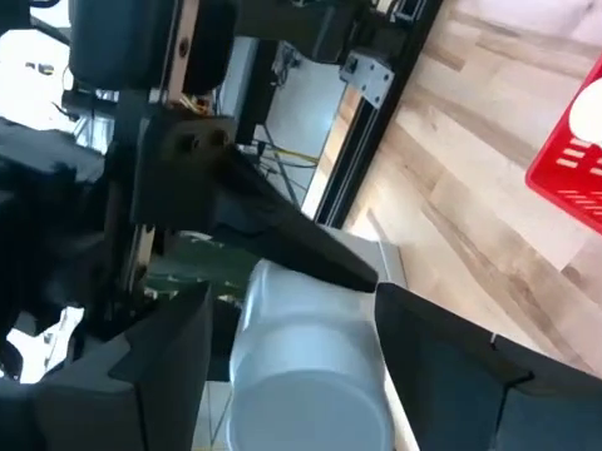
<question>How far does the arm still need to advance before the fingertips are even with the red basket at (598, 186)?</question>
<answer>165 millimetres</answer>
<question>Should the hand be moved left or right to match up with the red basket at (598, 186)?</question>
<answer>Right</answer>
